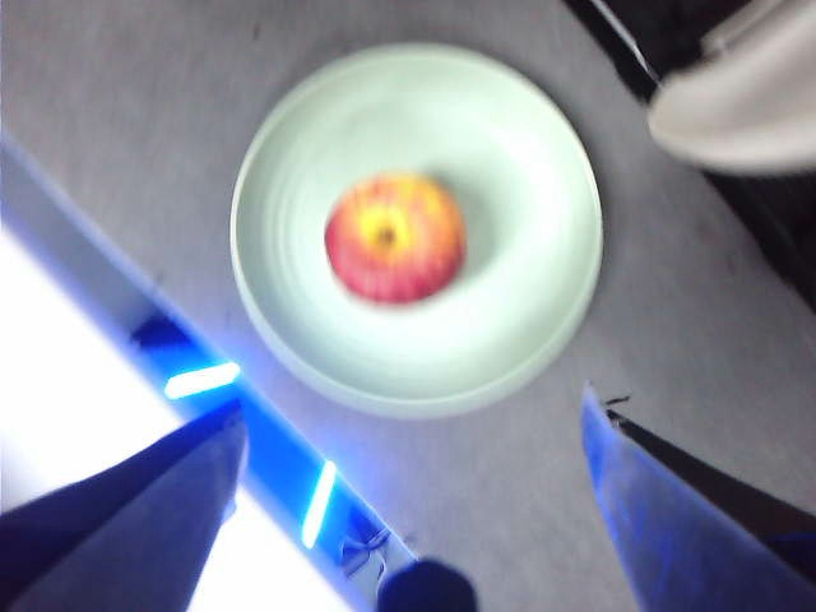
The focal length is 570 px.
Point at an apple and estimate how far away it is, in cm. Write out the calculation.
Location: (395, 230)
Edge pixels: (325, 238), (464, 238)
Apparent size = 464 − 325 = 139 px
Actual size ≈ 6.7 cm
Distance = focal length × actual size / apparent size = 570 × 6.7 / 139 = 27.5 cm
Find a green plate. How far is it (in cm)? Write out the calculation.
Location: (446, 114)
Edge pixels: (231, 230), (601, 230)
Apparent size = 601 − 231 = 370 px
Actual size ≈ 20.0 cm
Distance = focal length × actual size / apparent size = 570 × 20.0 / 370 = 30.8 cm
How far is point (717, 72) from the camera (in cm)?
23.5
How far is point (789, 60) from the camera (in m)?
0.212
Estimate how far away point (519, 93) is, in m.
0.305
